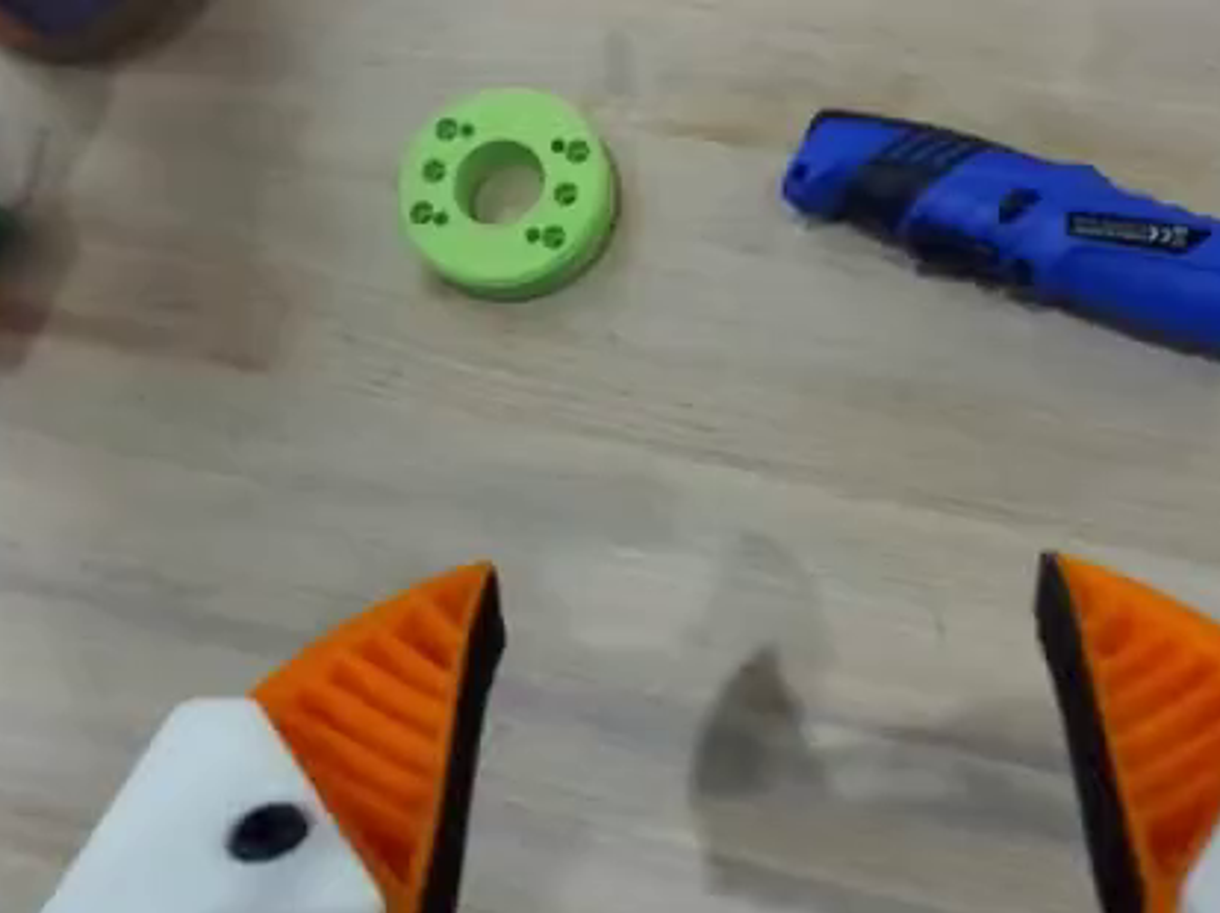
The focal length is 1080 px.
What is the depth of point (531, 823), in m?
0.417
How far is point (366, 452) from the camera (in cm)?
45.0
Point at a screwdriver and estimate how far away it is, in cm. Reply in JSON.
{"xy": [1012, 219], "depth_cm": 39.9}
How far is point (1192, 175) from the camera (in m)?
0.436
